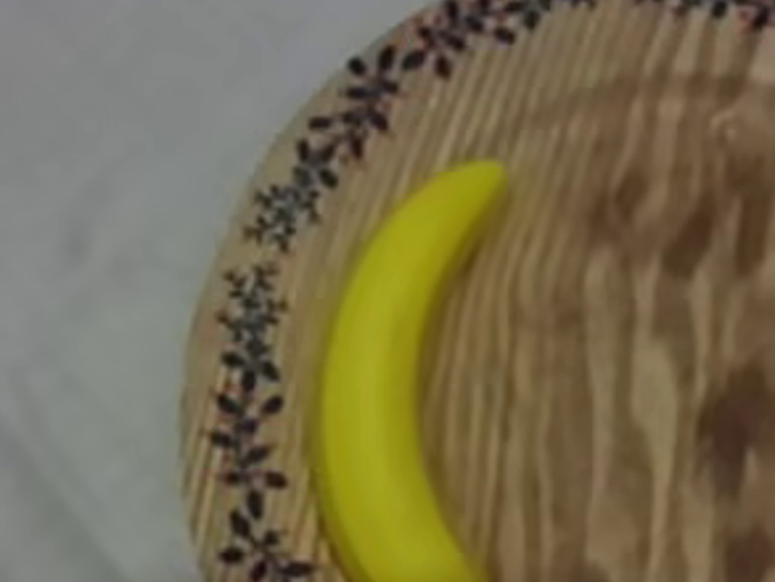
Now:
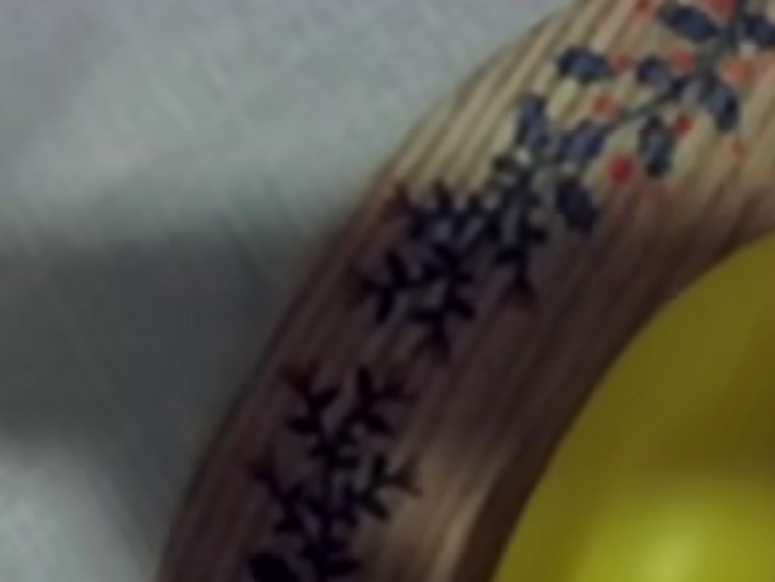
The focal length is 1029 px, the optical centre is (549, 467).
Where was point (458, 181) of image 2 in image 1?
[278, 184]
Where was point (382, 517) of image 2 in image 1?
[273, 327]
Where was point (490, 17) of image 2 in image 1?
[285, 121]
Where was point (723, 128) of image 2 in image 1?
[382, 131]
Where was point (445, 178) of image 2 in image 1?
[272, 184]
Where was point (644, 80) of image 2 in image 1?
[344, 123]
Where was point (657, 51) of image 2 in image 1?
[347, 109]
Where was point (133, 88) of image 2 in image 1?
[136, 192]
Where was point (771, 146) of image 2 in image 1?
[404, 132]
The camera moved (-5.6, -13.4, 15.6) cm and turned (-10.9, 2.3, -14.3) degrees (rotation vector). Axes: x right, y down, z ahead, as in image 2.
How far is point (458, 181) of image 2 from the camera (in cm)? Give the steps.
Match in image 1: (278, 184)
Lens distortion: too large to triangulate
Depth by eye ≈ 14.0 cm
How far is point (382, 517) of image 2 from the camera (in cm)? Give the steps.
Match in image 1: (273, 327)
Lens distortion: too large to triangulate
Depth by eye ≈ 14.7 cm
